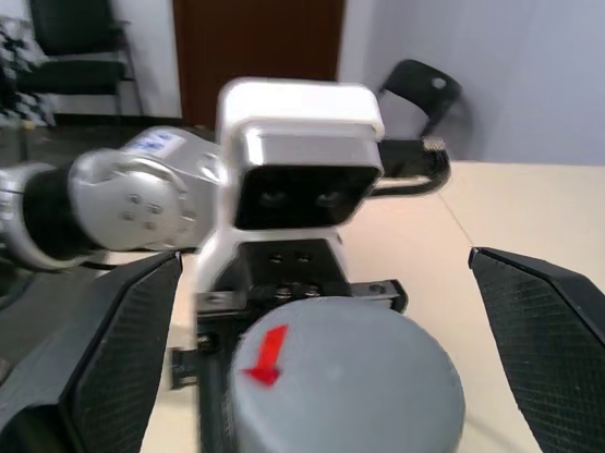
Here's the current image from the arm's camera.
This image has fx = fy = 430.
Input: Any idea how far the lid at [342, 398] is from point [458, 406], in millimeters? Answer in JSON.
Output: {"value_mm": 25}
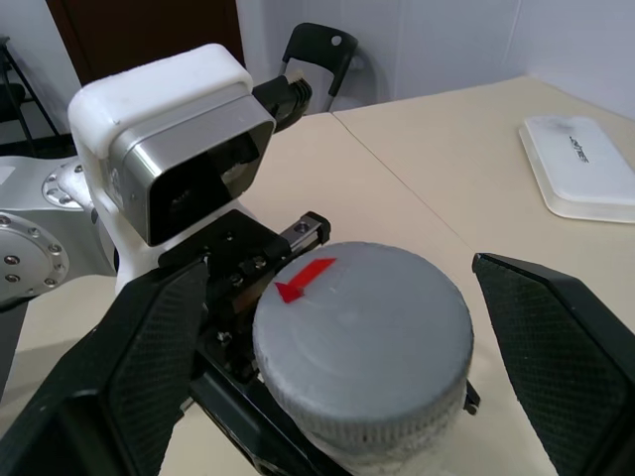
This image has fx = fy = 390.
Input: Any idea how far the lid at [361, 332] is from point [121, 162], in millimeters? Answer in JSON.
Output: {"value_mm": 69}
